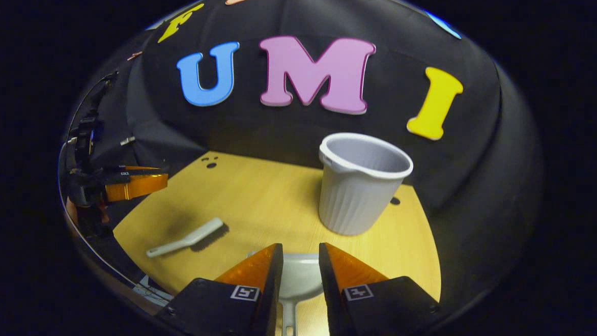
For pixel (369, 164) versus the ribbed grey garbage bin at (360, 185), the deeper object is pixel (369, 164).
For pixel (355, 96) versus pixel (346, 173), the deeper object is pixel (355, 96).
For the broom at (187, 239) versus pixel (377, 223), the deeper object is pixel (377, 223).
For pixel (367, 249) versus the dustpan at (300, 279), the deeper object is pixel (367, 249).
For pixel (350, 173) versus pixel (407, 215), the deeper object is pixel (407, 215).
